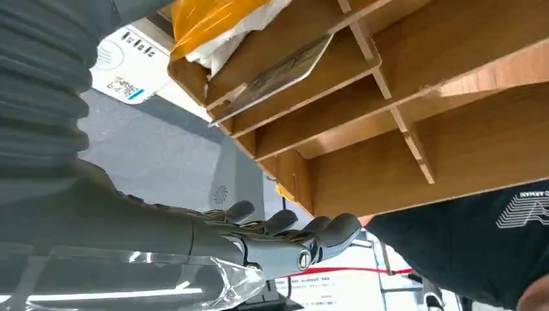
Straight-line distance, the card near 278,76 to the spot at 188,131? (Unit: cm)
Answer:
172.7cm.
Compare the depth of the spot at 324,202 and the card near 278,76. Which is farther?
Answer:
The spot at 324,202.
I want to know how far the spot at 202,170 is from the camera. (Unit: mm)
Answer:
2314mm.
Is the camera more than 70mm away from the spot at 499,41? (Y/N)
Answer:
Y.
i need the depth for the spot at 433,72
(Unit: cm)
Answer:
14.2cm.
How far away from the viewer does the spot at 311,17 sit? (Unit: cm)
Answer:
13.8cm.
